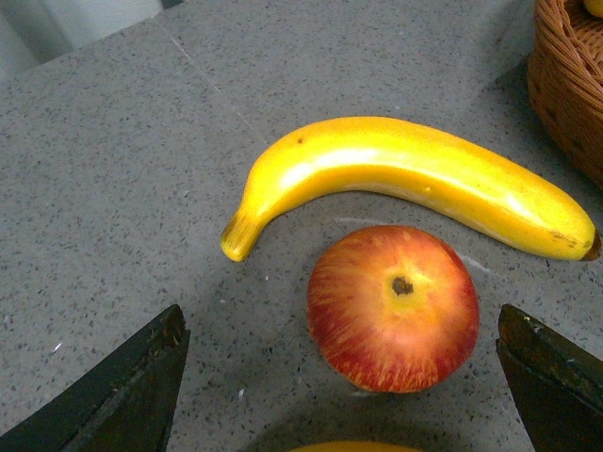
[request] In the picture, do the jaws of the gripper sit to the left or to the right of the curved banana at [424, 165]?
[reply] left
[request] is the robot's hand on the left or right of the apple basket at [566, 58] in this shot?
[reply] left
[request] With respect to the apple basket at [566, 58], does the curved banana appear down or up in the frame?
[reply] down
